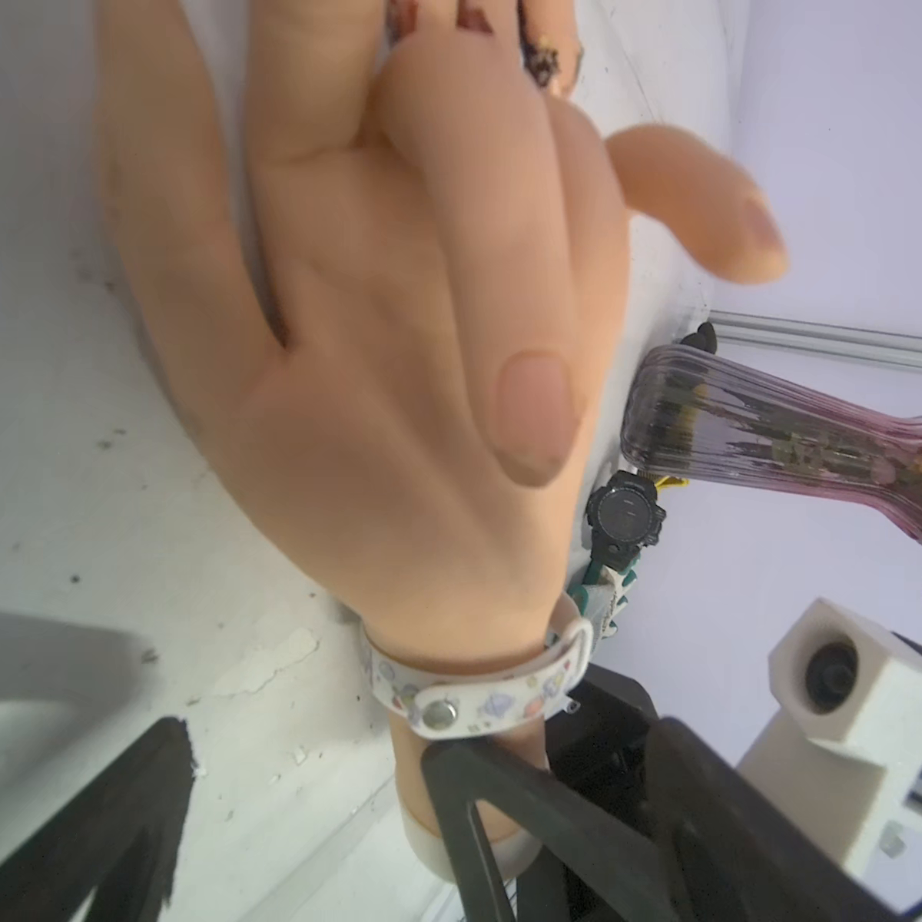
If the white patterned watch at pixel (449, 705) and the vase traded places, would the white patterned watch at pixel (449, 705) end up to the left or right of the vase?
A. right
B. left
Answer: A. right
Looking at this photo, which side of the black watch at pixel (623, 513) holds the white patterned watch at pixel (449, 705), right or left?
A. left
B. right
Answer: A. left
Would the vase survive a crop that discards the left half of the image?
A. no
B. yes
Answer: B. yes
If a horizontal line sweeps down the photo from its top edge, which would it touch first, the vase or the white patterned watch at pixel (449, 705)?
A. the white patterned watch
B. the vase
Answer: B. the vase
